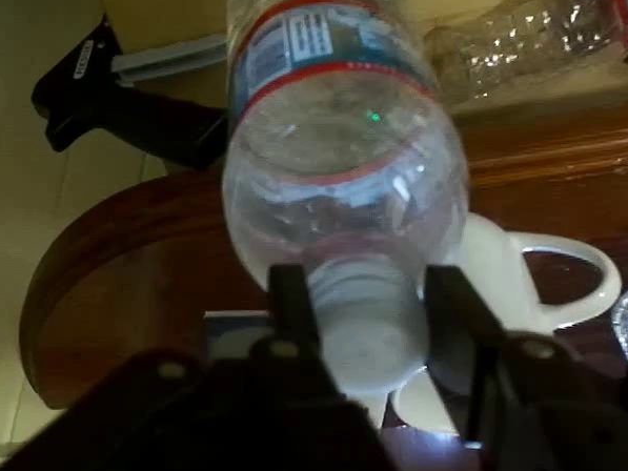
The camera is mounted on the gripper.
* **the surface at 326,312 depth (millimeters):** 163
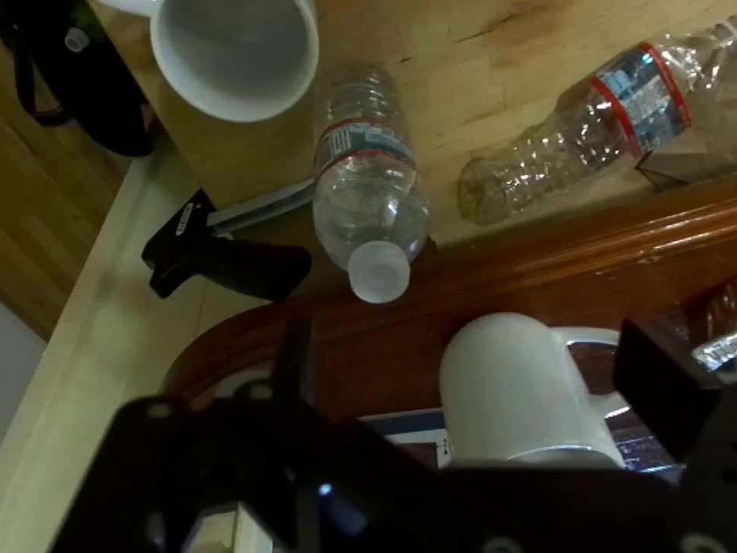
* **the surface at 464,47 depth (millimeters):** 387
